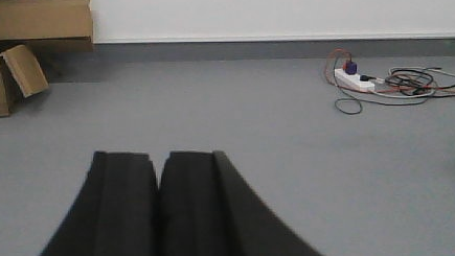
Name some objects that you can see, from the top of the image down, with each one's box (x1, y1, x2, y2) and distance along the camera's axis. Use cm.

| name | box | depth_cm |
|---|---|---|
| black cable | [385, 68, 435, 96] | 237.8 |
| white power strip | [335, 69, 376, 93] | 233.9 |

